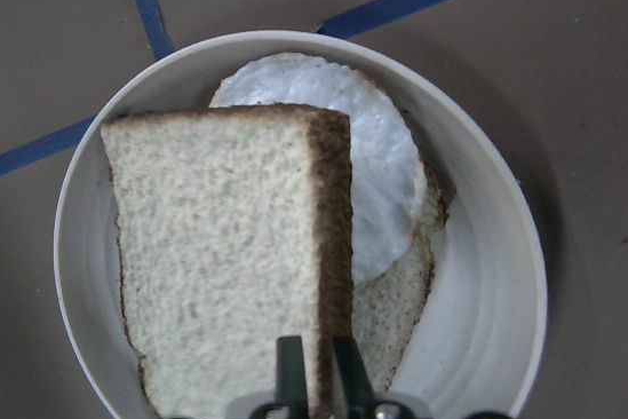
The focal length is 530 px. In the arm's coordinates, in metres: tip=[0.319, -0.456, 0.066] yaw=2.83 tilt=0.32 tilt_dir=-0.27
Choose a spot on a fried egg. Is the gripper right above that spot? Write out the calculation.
Fried egg: at (372, 157)
Going straight down, the gripper lands at: (322, 362)
Gap right in the picture ≈ 0.011 m
Gap up in the picture ≈ 0.063 m
Picture right, in the arm's axes = (cos(yaw), sin(yaw)) = (cos(2.83), sin(2.83)) = (-0.952, 0.307)
Picture up, in the arm's axes = (-sin(yaw), cos(yaw)) = (-0.307, -0.952)
Move = gap right · picture right + gap up · picture up = 0.011 · (-0.952, 0.307) + 0.063 · (-0.307, -0.952) = (-0.030, -0.057) m
Target = tip + move = (0.319, -0.456) + (-0.030, -0.057) = (0.289, -0.513) m
Length of the move = √((-0.030)² + (-0.057)²) = 0.064 m
Lined up (within 0.02 m)? 0.064 ≥ 0.02, so no
